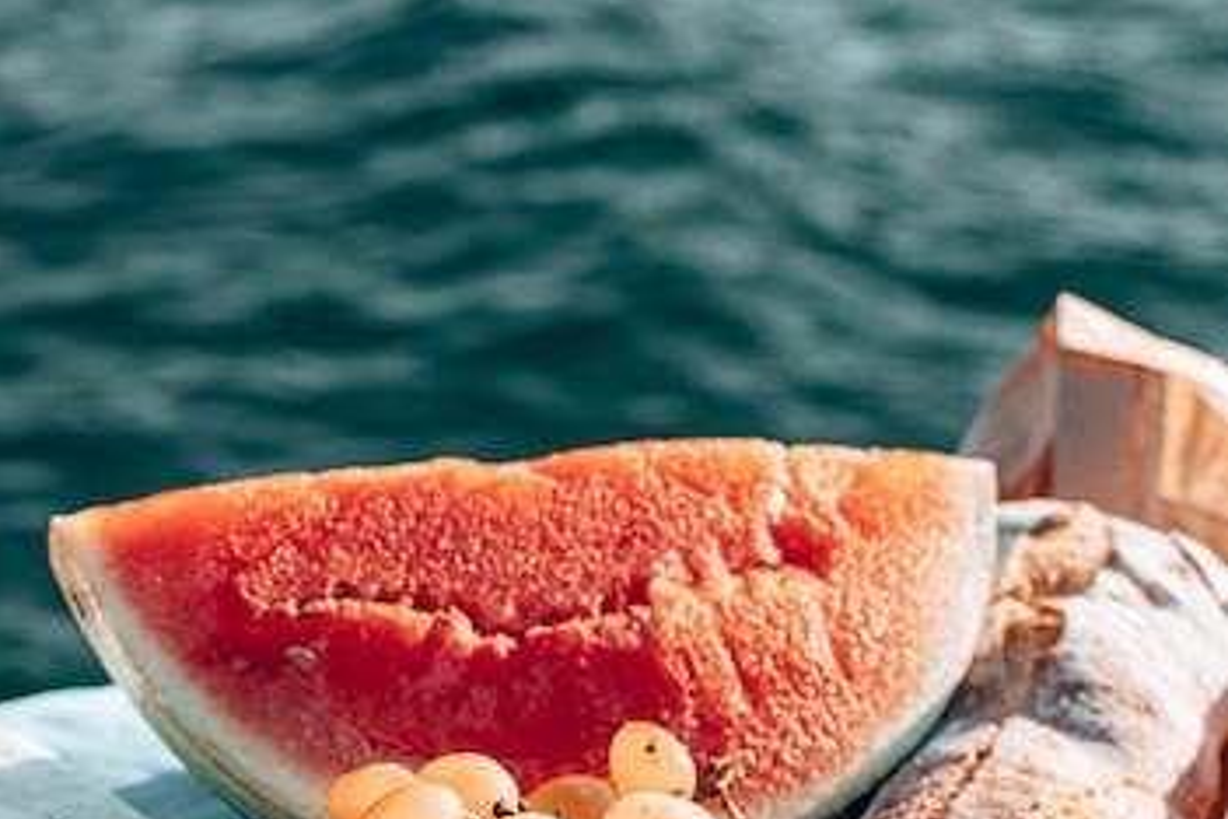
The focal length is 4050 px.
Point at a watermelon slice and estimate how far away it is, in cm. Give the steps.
Location: (547, 614)
Edges: (85, 628), (988, 593)
Apparent span = sqrt((988 - 85)^2 + (628 - 593)^2) = 904 px
True span: about 24.3 cm
Depth = focal length * true span / apparent span = 4050 * 24.3 / 904 = 108.9 cm
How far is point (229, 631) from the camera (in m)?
1.09
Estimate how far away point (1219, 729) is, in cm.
108.9
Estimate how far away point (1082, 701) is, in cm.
105.3
